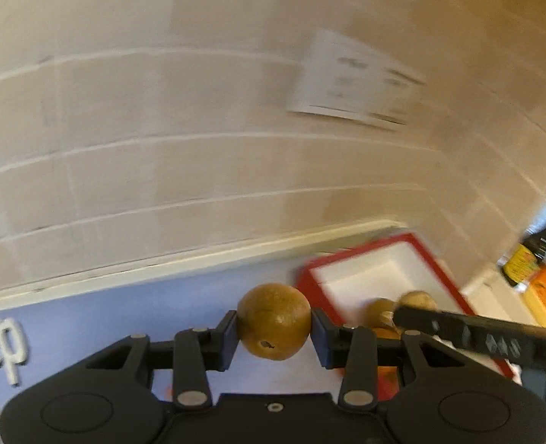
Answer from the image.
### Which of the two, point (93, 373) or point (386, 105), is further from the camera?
Point (386, 105)

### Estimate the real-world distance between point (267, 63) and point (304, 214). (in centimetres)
21.8 cm

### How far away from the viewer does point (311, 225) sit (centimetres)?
40.6 cm

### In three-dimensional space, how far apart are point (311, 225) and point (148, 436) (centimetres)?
37.5 cm

